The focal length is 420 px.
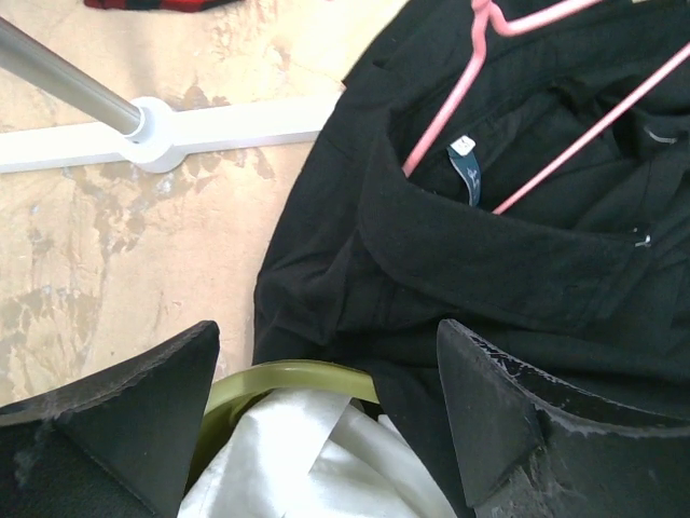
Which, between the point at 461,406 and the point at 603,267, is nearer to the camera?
the point at 461,406

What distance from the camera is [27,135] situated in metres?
0.368

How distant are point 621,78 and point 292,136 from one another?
226 millimetres

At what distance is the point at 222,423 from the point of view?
0.196 meters

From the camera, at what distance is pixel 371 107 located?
26.8cm

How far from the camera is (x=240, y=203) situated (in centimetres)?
35.3

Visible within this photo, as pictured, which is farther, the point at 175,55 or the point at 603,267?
the point at 175,55

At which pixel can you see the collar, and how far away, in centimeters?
(485, 248), 16.0 centimeters

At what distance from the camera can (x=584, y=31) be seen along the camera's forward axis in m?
0.225

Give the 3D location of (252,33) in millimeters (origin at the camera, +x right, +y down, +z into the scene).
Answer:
(-86, -202, 367)

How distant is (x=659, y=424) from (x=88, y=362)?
407mm

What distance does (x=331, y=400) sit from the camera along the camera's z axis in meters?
0.197

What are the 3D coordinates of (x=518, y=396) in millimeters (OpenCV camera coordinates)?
(33, 27, 83)

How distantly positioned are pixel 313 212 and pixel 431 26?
0.464ft

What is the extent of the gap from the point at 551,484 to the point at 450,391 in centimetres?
6.4

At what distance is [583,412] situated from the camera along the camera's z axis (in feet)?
0.239

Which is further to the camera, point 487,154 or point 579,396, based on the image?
point 487,154

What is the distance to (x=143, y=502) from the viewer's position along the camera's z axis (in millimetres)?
93
